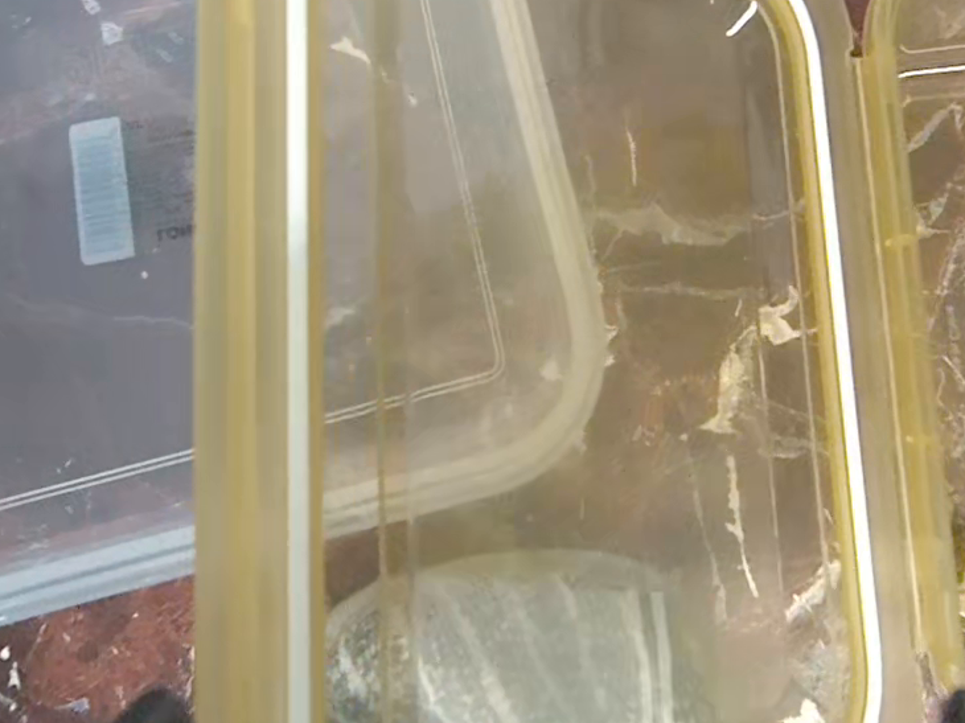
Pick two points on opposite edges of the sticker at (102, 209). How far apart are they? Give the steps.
Real span ~ 3.6 cm
Edges: (94, 119), (108, 262)
Apparent span = sqrt((108 - 94)**2 + (262 - 119)**2) = 144 px
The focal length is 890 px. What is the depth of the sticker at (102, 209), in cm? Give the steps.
Depth = focal length * real span / apparent span = 890 * 3.6 / 144 = 22.2 cm
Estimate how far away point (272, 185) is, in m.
0.116
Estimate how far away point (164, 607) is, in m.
0.214
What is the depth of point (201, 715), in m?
0.105
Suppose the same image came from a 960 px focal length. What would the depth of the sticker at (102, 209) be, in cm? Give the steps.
Depth = focal length * real span / apparent span = 960 * 3.6 / 144 = 24.0 cm
